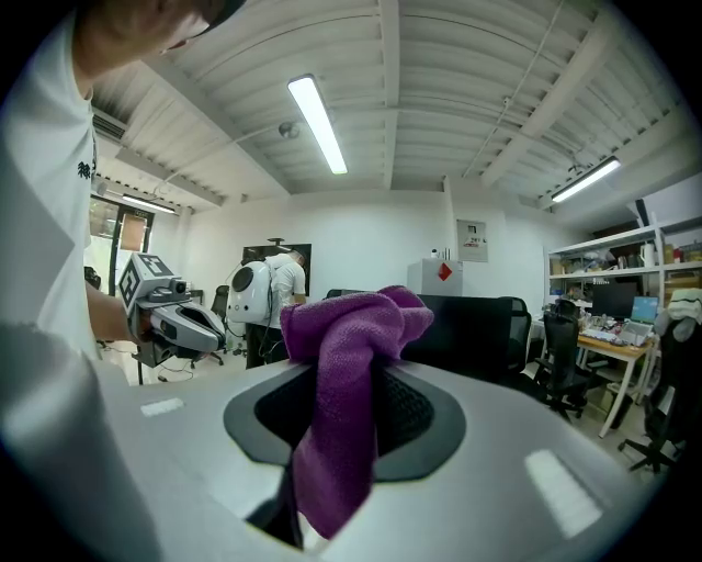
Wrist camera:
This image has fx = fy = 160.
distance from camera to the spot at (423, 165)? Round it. 187 centimetres
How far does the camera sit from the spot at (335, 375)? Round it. 8 centimetres
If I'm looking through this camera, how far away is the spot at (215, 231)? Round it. 269 centimetres
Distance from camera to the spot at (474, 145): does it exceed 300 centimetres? Nope
